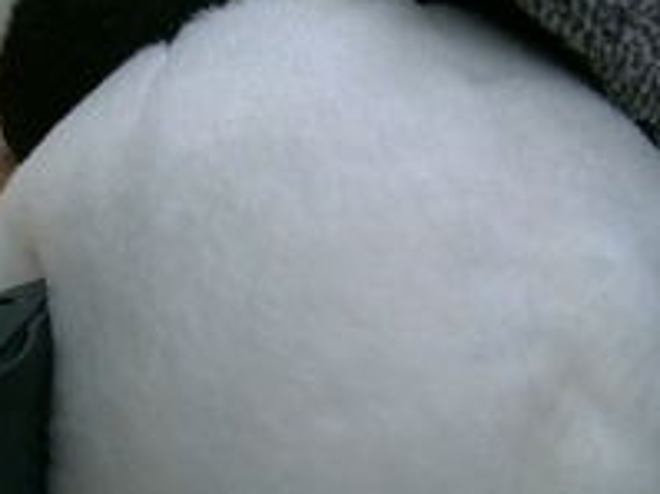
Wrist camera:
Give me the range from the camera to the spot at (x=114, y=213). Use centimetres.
approx. 8.5 centimetres
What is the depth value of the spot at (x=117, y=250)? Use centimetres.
approx. 8.4 centimetres
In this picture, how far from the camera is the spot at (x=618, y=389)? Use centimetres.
approx. 8.0 centimetres
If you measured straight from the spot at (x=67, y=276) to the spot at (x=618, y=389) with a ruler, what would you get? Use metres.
approx. 0.066 metres
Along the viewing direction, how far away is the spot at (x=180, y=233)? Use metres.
approx. 0.081 metres
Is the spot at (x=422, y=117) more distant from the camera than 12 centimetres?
no
